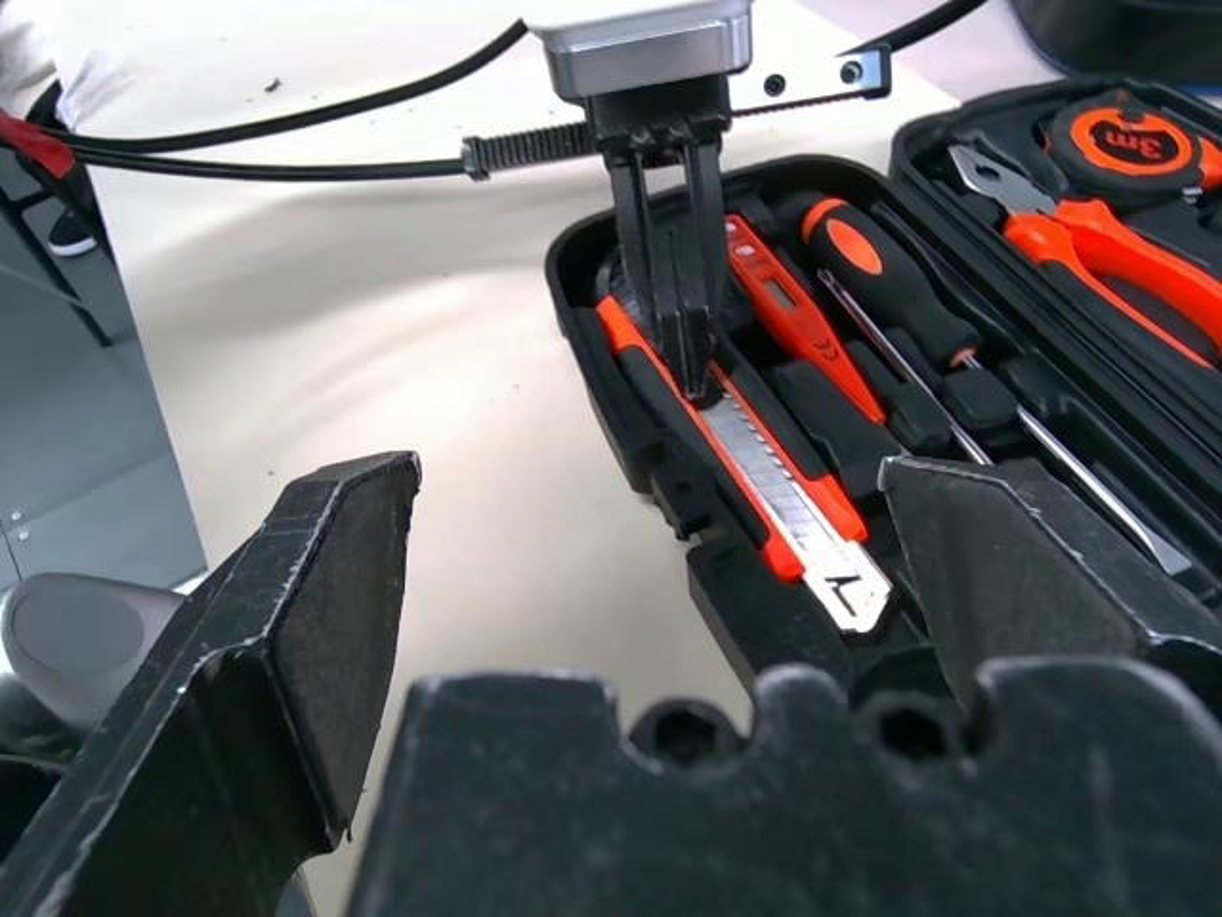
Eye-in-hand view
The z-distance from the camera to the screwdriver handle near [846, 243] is 27.0 centimetres.
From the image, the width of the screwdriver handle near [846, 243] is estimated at 2.5 centimetres.
